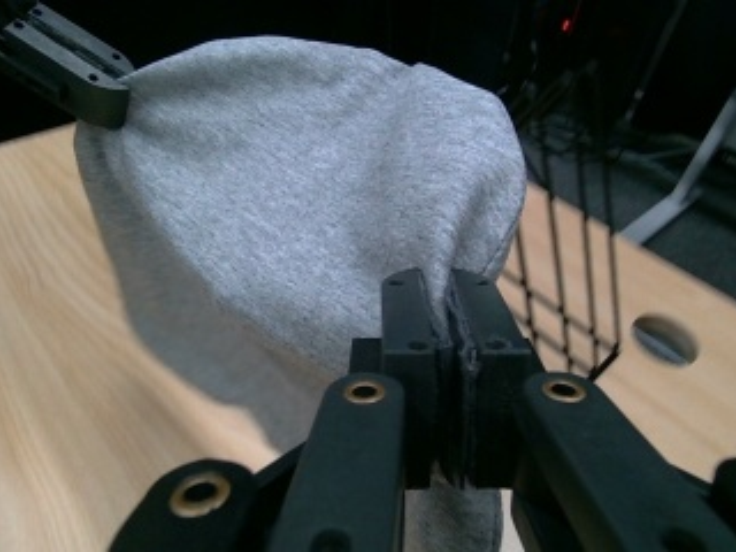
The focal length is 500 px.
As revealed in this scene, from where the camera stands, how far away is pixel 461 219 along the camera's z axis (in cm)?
12.1

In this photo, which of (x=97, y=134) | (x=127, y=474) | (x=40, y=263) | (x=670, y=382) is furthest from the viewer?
(x=40, y=263)

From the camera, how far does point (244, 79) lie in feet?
0.614

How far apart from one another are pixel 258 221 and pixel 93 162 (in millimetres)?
85

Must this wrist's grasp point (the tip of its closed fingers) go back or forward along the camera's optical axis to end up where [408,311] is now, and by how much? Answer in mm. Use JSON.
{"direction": "back", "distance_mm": 24}

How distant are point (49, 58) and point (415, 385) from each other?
18.2 centimetres

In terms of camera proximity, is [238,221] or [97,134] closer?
[238,221]

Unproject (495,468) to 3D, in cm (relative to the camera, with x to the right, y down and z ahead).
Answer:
(2.0, 3.1, 7.9)

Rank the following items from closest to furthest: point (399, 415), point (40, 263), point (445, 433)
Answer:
point (399, 415)
point (445, 433)
point (40, 263)

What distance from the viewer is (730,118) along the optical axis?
4.362 ft

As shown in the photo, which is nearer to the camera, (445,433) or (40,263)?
(445,433)

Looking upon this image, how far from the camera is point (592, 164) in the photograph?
1731 mm

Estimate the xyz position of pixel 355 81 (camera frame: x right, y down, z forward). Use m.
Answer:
(-0.004, -0.072, 0.185)

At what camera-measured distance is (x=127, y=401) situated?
315mm

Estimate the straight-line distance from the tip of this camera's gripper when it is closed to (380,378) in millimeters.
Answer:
44

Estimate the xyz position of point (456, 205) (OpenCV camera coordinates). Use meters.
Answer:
(0.022, -0.017, 0.122)

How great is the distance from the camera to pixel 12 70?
18.2cm

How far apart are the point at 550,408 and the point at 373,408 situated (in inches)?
0.90

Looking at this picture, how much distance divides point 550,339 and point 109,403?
30.1 centimetres

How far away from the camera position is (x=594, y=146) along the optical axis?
5.802 ft

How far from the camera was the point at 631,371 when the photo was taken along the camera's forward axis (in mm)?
349

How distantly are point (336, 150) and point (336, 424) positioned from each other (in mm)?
130

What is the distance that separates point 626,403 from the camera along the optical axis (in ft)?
1.085

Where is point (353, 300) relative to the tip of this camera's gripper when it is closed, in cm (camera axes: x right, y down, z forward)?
(-1.8, 0.0, 2.0)

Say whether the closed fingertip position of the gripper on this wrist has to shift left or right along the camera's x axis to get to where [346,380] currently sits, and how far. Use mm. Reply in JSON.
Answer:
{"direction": "left", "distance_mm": 17}

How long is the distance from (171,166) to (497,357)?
0.512 ft

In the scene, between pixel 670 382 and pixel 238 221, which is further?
pixel 670 382
